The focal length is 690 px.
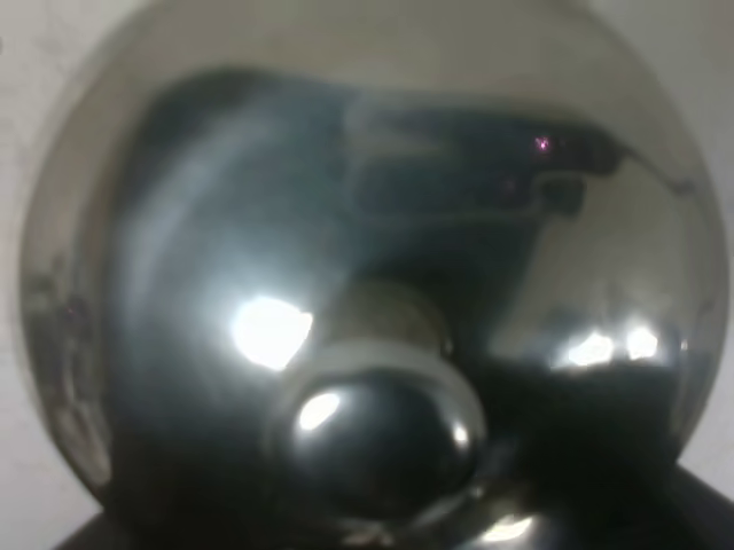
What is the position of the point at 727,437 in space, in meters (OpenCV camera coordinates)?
(0.089, 0.039, 0.172)

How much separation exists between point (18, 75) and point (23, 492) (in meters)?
0.103

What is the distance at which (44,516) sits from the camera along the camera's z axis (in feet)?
0.589

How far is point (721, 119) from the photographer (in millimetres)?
153

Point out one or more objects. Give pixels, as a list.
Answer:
- lid knob (373, 430)

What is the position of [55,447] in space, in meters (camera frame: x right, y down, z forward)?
(-0.077, 0.042, 0.175)

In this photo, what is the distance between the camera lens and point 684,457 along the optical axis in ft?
0.570

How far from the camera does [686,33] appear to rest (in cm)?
14.9

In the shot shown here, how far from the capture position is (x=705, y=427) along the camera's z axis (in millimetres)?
171

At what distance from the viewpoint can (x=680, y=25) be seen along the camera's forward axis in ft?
0.486

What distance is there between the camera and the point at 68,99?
0.499 feet

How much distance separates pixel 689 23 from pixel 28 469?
18.7cm

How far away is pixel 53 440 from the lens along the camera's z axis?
17.4 cm
